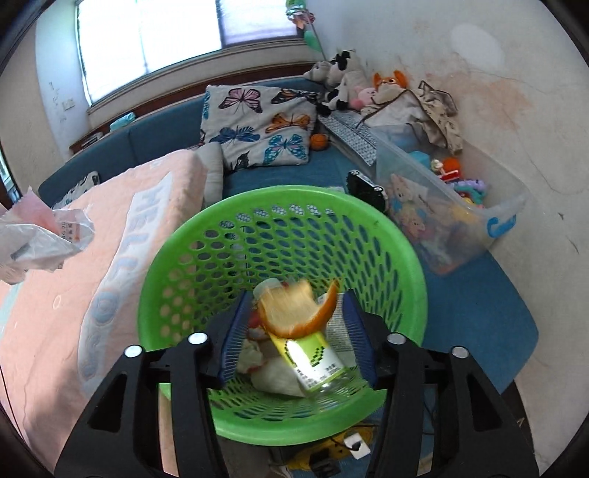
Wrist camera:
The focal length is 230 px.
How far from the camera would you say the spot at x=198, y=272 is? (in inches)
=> approximately 10.4in
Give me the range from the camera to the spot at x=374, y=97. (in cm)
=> approximately 75.6cm
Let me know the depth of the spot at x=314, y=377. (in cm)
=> approximately 20.6cm
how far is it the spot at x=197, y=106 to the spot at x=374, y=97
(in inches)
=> approximately 33.9in
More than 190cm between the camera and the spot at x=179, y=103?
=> no
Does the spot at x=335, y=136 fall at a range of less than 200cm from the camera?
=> yes
